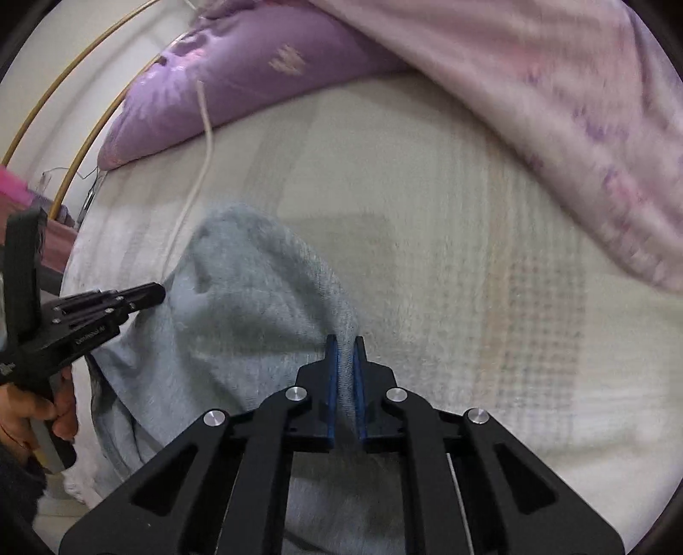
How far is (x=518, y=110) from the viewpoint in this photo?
4.03 inches

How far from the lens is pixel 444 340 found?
0.396ft

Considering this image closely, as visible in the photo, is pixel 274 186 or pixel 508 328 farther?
pixel 274 186

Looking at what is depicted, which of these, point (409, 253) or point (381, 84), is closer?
point (409, 253)

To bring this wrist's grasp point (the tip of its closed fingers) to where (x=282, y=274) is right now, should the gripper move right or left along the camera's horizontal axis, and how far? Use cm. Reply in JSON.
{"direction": "left", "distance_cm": 3.5}

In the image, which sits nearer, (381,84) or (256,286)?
(256,286)

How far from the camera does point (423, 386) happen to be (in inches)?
4.61

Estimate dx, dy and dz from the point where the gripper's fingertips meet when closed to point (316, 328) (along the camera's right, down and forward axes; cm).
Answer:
(-1.4, -1.0, 0.2)

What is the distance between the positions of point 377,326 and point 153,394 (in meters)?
0.212

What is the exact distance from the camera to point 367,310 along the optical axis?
0.454ft

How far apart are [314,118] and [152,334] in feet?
0.808

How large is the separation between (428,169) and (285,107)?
16.7cm

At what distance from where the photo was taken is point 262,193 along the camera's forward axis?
7.58 inches

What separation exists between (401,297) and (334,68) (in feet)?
0.669

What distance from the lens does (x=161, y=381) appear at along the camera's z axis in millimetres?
176

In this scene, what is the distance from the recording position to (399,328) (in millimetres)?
130

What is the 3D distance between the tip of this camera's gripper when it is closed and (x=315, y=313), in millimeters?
24

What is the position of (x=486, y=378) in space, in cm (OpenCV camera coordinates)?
(7.1, 5.0, 10.8)

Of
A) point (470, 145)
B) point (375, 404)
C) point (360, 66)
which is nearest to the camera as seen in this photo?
point (375, 404)

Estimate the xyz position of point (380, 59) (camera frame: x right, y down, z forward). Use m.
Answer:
(0.033, -0.186, 0.165)

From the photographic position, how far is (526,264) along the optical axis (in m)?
0.115

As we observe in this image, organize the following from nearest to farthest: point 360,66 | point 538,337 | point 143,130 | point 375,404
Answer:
1. point 375,404
2. point 538,337
3. point 360,66
4. point 143,130

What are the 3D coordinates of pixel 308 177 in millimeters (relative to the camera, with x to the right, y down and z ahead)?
(-25, -73, 181)

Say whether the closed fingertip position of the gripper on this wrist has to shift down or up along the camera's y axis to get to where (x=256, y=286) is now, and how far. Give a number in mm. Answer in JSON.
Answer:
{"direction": "up", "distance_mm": 31}

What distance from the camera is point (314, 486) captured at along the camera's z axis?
0.376 feet

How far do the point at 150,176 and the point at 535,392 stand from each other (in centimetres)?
49.6

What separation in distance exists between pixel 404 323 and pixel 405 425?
6.9 centimetres
